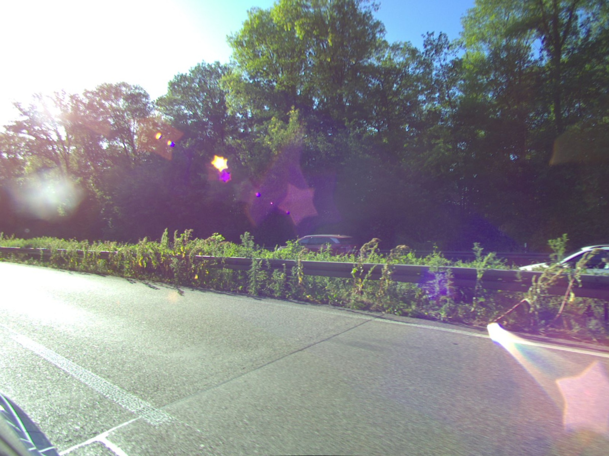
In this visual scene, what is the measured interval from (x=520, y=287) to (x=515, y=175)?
22262mm

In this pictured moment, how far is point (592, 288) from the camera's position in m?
4.82

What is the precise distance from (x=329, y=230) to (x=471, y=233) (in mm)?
10520

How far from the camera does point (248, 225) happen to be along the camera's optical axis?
35.9 m

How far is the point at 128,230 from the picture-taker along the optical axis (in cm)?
4867

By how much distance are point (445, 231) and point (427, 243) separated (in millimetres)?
1504

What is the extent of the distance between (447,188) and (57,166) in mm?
68339

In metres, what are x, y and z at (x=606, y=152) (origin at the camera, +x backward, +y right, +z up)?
(-22.77, 18.66, 4.54)

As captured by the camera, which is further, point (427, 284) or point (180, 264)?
point (180, 264)

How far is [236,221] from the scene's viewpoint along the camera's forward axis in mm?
37040

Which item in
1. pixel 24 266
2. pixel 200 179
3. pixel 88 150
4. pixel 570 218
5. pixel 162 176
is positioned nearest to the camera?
pixel 24 266

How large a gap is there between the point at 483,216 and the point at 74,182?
77500 millimetres

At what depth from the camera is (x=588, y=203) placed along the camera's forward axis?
21.4 m

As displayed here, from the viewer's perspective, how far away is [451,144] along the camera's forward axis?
82.6ft

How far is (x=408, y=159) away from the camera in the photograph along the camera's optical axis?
91.4 ft

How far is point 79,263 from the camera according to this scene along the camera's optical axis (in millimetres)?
17182

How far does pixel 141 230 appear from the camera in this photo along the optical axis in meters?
46.9

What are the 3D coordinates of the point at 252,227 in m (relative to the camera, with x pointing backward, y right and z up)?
(-35.25, -4.78, 0.07)

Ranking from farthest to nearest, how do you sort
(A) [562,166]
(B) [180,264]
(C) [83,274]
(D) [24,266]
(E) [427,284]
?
(A) [562,166]
(D) [24,266]
(C) [83,274]
(B) [180,264]
(E) [427,284]

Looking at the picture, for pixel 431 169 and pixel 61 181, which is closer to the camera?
pixel 431 169

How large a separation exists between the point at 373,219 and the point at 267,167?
10.1 m

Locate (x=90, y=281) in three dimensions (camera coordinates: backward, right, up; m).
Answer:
(-12.24, -6.74, -1.65)

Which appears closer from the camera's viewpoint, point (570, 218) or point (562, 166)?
point (570, 218)
